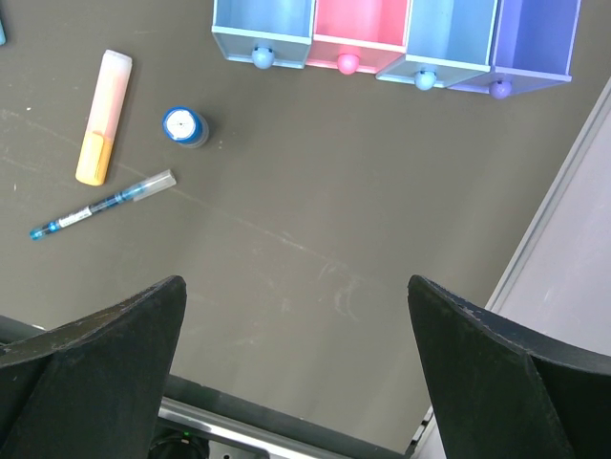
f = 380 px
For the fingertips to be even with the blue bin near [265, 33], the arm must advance 20.2 cm.
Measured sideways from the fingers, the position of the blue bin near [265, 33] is 2.4 cm left.
